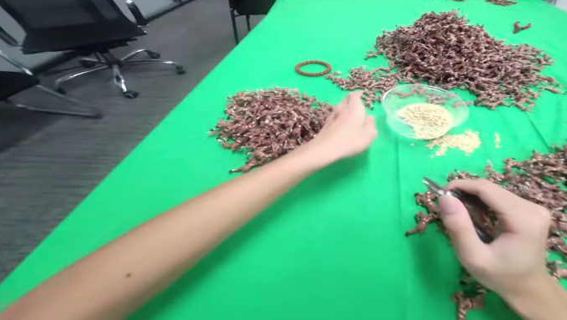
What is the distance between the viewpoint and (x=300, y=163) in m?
0.299

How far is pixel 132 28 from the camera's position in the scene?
174.3cm

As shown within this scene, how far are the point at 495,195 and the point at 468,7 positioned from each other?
117.5cm

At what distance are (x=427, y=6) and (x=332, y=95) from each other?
86.9 centimetres

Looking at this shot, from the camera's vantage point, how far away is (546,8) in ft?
2.312

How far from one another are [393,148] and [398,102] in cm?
13.7

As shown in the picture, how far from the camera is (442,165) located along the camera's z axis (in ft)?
1.182

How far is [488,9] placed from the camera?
2.428 ft

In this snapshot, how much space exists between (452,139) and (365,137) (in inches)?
7.62

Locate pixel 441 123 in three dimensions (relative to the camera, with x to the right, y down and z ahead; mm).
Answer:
(256, -72, 384)

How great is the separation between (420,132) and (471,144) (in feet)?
0.291

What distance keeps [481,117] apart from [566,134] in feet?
0.487

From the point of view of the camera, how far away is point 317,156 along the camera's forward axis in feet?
0.986

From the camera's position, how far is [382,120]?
433mm

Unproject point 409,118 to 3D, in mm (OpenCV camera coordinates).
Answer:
(215, -88, 418)

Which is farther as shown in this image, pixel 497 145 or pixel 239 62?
pixel 239 62

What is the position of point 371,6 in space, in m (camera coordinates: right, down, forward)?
(0.313, -0.777, 0.834)

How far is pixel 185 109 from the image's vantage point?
532 millimetres

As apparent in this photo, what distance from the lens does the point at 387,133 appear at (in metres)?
0.415
